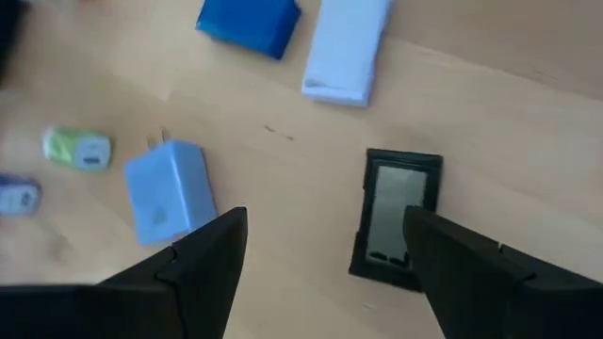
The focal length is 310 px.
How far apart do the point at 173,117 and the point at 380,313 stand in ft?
0.61

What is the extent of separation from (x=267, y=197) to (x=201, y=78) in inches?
3.86

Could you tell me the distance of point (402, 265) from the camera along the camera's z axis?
0.14 metres

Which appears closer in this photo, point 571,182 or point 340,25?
point 571,182

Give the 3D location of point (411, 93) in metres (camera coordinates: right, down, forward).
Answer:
(0.058, -0.038, 0.158)

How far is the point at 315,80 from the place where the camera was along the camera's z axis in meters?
0.16

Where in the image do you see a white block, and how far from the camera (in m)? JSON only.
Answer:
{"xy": [348, 49], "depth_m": 0.157}

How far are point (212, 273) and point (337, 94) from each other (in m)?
0.11

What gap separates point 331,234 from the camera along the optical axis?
170 millimetres

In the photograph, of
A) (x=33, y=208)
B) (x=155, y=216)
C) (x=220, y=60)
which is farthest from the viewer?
(x=33, y=208)

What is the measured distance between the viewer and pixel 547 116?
0.442 feet

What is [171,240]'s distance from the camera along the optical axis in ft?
0.65

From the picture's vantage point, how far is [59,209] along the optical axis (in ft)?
0.87

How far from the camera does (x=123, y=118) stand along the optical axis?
242 mm

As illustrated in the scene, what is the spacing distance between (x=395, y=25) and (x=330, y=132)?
67mm

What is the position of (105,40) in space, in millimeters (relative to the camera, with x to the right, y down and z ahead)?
(-166, -108, 259)

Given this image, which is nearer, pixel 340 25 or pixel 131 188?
pixel 340 25

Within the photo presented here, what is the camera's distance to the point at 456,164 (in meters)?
0.15
